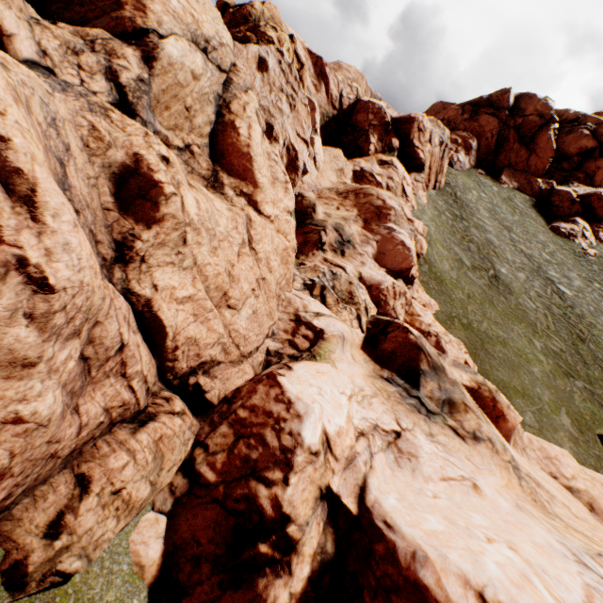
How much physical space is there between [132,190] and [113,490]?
5024mm

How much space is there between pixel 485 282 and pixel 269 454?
2428cm

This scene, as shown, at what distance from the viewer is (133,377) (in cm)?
526

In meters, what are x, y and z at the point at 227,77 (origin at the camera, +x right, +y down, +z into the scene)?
(-2.01, -6.09, 8.21)

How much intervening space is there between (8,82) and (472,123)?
51.8m

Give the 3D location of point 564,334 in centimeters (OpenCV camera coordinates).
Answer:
(2057, 261, 2355)

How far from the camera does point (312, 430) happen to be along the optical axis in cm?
593

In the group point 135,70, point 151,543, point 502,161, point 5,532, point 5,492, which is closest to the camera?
point 5,492

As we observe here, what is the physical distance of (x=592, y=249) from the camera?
119 feet

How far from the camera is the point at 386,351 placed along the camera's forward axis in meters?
11.4

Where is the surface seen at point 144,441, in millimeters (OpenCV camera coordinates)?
(-2770, 2471, 5324)

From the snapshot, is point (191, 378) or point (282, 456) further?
point (191, 378)

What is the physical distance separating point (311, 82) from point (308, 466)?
89.3ft

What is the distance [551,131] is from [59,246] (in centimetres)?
5708

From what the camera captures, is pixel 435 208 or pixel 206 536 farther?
pixel 435 208

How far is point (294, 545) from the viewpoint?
5.01 metres

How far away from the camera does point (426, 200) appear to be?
27.7 meters

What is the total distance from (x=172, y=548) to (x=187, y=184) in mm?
6854

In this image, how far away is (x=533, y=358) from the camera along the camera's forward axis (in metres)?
20.5

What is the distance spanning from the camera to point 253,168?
8367 mm

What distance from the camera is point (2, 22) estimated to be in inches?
171

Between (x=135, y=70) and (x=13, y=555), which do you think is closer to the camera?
(x=13, y=555)

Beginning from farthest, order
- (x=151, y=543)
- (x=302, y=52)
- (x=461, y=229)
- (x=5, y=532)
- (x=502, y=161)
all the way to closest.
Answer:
1. (x=502, y=161)
2. (x=461, y=229)
3. (x=302, y=52)
4. (x=151, y=543)
5. (x=5, y=532)
